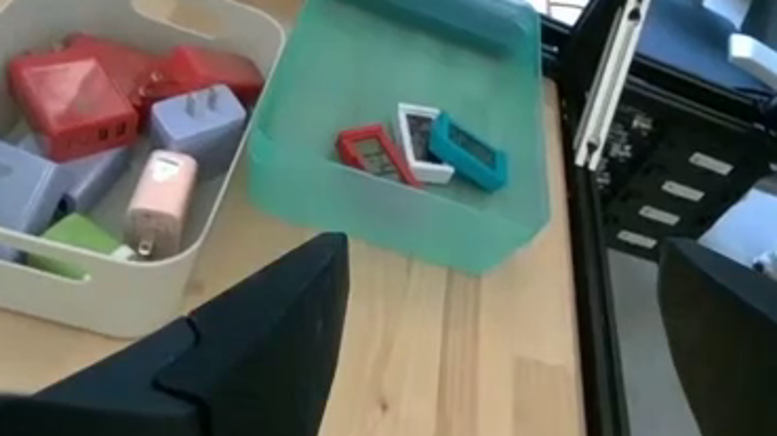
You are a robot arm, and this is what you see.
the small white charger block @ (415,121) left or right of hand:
Left.
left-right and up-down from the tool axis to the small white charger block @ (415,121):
Left by 1 inch, then down by 4 inches.
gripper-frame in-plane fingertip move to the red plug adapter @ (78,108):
The gripper should go 8 inches left and 2 inches down.
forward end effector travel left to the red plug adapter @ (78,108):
10 inches.
